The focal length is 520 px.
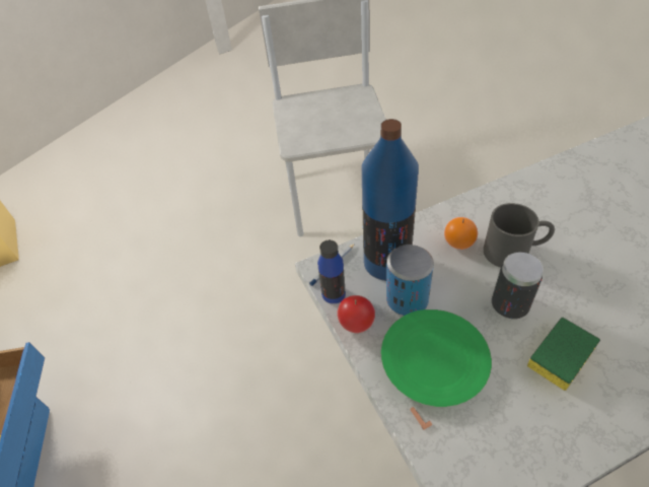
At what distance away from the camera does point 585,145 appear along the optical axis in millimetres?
1143

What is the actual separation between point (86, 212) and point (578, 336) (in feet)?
7.619

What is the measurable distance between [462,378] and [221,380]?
49.26 inches

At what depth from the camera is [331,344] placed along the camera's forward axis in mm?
1935

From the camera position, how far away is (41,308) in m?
2.143

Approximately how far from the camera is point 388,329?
2.808 feet

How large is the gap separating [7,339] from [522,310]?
201.8 cm

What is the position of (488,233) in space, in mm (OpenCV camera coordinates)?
(292, -17, 927)

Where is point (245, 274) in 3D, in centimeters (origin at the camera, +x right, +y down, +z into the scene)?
(-33.2, 13.1, 218.3)

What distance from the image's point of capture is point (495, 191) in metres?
1.072

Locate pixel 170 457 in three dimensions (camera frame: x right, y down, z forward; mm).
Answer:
(-508, 706, 1702)

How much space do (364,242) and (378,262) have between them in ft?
0.138

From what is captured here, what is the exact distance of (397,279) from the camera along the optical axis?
0.821m

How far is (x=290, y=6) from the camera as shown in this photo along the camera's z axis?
75.97 inches

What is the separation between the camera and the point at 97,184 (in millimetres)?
2642

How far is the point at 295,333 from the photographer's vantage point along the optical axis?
1.977 metres

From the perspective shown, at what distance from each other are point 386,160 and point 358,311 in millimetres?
248

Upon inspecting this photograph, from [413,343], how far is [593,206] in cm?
48.3
